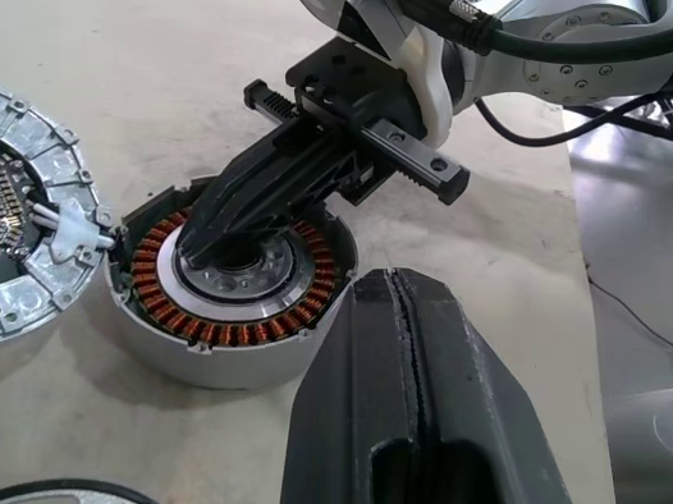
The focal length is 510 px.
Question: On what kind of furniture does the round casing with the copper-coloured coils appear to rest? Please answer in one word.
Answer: Table

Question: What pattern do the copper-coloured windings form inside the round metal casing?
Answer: A ring of repeated coils

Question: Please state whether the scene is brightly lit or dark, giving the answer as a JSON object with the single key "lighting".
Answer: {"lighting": "bright"}

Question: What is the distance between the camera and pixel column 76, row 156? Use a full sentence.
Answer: By my estimate, pixel column 76, row 156 is 14.0 centimetres from the camera.

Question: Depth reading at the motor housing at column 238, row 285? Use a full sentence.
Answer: In camera coordinates, the motor housing at column 238, row 285 has a depth of 17.8 centimetres.

